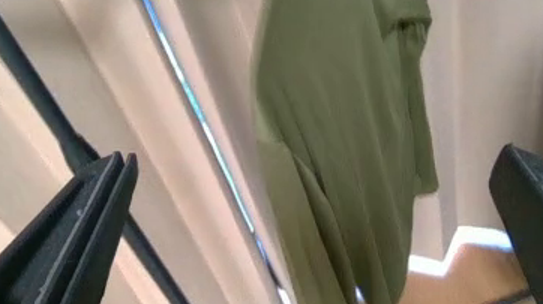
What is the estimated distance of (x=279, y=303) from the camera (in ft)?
3.65

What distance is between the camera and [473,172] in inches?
38.02

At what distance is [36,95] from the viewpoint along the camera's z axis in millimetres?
440

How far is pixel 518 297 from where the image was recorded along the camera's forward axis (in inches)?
43.13

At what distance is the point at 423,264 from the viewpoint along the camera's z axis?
116.1 centimetres

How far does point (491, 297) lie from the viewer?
3.644 feet

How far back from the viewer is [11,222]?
2.697 feet

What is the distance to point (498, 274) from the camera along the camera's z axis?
3.761ft

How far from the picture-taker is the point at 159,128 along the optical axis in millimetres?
815
